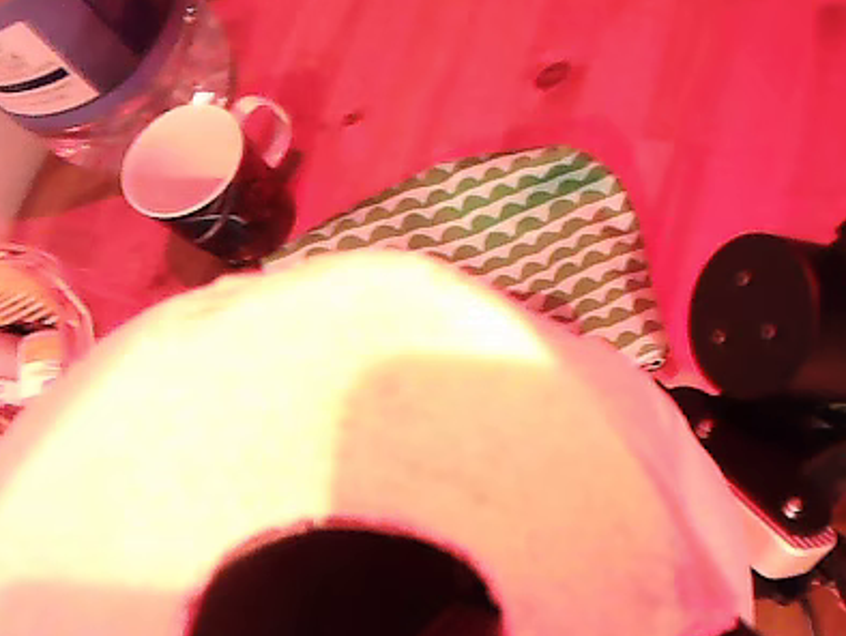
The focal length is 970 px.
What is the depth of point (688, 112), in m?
0.62
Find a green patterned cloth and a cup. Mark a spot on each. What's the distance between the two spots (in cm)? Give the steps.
Green patterned cloth: at (540, 224), depth ≈ 58.1 cm
Cup: at (196, 172), depth ≈ 61.4 cm
Difference in the image plane ≈ 22.0 cm
Depth difference = 61.4 - 58.1 = 3.3 cm
Total distance = √(difference in the image plane² + depth difference²) = √(22.0² + 3.3²) = 22.2 cm
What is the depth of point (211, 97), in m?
0.68
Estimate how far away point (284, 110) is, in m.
0.71
